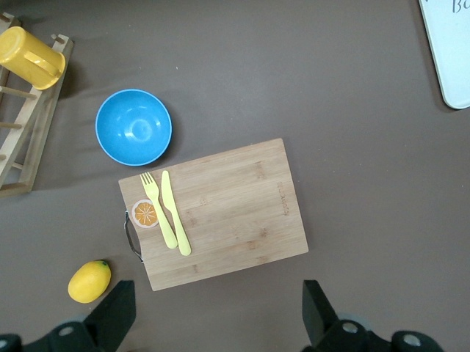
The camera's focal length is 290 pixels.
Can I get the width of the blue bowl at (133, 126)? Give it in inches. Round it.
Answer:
About 5 in.
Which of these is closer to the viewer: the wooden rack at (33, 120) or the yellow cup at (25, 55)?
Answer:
The yellow cup.
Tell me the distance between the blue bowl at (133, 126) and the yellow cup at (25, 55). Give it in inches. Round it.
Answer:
About 7 in.
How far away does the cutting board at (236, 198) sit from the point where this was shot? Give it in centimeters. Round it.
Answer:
About 56 cm.
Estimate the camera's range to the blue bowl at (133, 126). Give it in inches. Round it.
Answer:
About 21 in.
